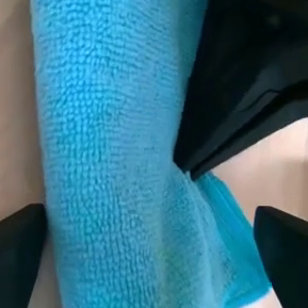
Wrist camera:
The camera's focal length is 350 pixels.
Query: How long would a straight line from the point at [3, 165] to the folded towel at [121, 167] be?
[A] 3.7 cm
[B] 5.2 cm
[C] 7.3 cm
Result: A
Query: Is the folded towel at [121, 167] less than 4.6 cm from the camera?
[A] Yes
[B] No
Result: B
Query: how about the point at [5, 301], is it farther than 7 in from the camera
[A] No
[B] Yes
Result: A
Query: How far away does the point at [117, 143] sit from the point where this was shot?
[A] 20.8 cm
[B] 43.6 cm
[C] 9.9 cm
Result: C
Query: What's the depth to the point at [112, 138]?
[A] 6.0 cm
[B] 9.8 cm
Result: B
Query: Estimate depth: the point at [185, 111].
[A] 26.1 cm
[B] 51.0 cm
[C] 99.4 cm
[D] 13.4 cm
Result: D
